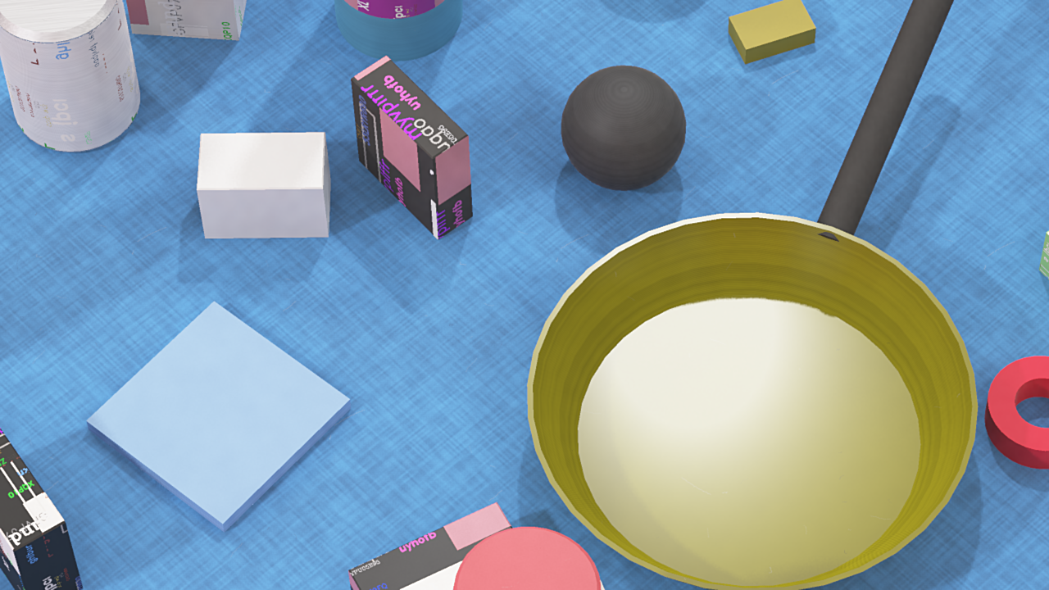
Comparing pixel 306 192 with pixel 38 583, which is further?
pixel 306 192

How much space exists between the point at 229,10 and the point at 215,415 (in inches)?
10.56

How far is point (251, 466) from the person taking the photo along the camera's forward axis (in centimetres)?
177.5

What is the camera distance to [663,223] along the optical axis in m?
1.871

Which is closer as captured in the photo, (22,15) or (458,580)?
(458,580)

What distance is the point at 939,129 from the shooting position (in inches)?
75.00

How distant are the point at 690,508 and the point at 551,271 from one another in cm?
17.4

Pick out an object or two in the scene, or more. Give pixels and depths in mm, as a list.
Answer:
- tile (219, 415): 1793 mm
- block (771, 29): 1930 mm

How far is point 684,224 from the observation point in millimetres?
1815

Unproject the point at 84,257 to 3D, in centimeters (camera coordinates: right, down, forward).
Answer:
(-25.0, -2.1, 186.5)

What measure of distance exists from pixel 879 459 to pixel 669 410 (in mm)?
117

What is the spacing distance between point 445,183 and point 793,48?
24.5 centimetres

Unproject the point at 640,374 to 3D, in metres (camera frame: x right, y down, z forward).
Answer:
(0.064, 0.044, 1.809)

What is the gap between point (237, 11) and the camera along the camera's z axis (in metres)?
1.936

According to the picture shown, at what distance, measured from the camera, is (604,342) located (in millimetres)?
1814

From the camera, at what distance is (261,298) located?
1.847 meters

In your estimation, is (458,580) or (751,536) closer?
(458,580)

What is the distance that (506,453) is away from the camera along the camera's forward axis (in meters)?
1.787
